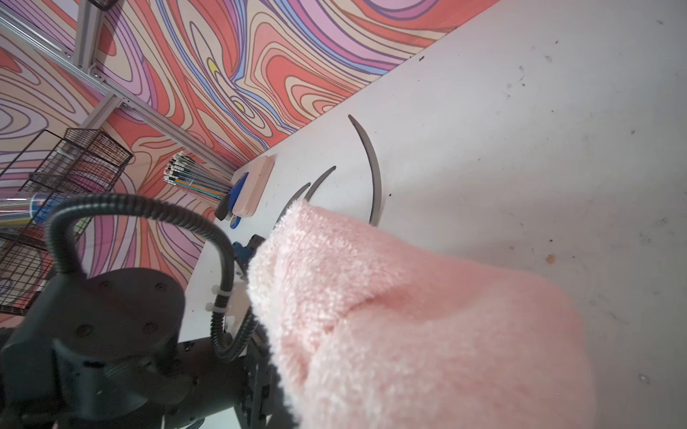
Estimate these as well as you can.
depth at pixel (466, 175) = 274 millimeters
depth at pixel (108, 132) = 681 millimeters
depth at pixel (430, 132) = 337 millimeters
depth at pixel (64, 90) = 627 millimeters
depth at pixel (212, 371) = 202 millimeters
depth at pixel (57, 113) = 612 millimeters
